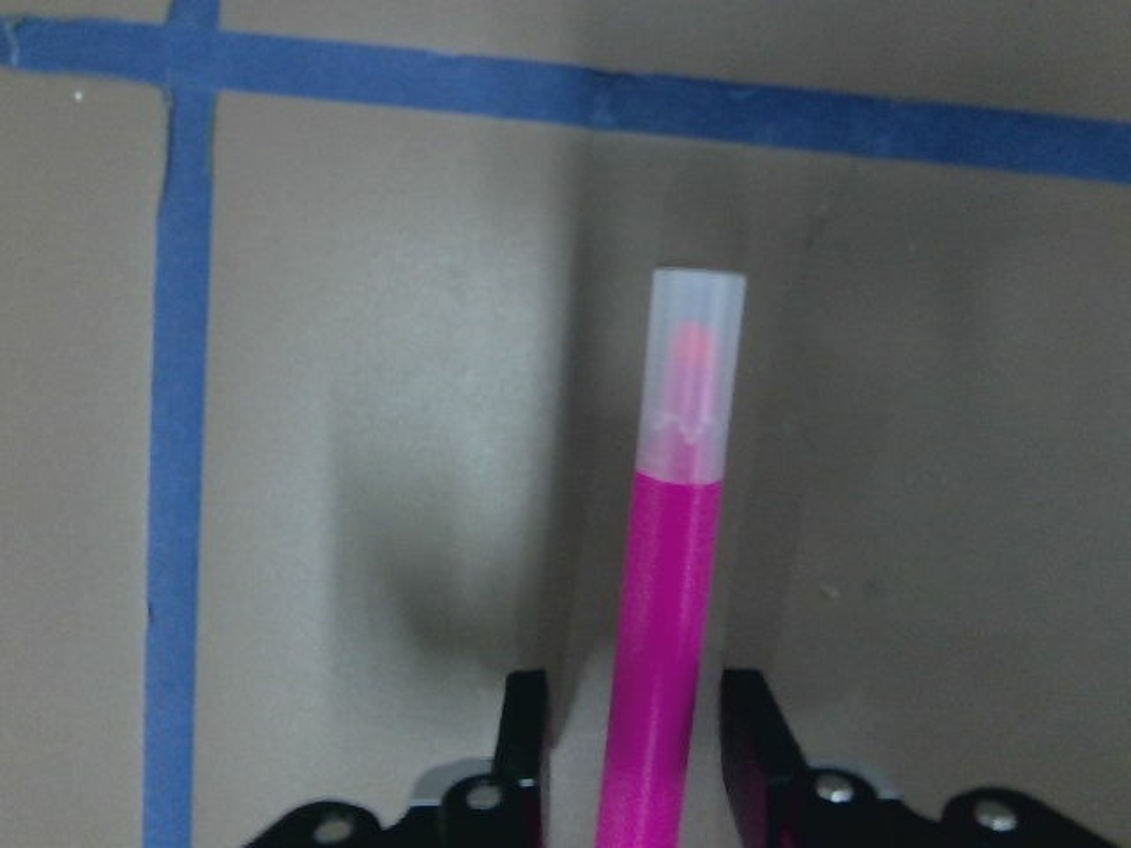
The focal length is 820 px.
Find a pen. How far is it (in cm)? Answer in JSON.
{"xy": [697, 304], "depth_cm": 13.6}
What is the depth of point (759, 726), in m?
0.132
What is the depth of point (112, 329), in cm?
14.9
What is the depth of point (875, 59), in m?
0.139
